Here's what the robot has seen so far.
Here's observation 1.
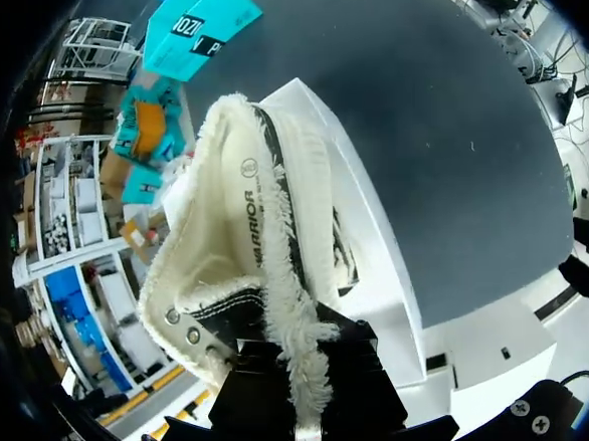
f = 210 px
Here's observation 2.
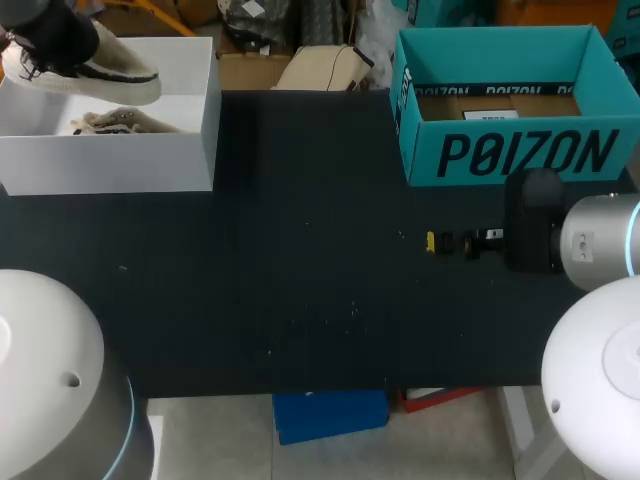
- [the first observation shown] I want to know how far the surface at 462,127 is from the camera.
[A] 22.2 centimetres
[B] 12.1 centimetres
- [A] 22.2 centimetres
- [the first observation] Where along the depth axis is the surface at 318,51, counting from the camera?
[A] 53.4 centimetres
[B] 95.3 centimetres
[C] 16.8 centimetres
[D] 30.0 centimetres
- [D] 30.0 centimetres
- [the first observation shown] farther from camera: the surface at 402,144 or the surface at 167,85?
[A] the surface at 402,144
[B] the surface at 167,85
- [B] the surface at 167,85
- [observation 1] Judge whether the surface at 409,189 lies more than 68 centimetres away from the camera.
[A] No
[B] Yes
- [A] No
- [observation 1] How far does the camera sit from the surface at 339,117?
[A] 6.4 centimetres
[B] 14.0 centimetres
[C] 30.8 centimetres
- [C] 30.8 centimetres
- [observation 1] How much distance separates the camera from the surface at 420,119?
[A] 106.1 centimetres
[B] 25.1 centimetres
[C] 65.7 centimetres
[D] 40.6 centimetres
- [B] 25.1 centimetres
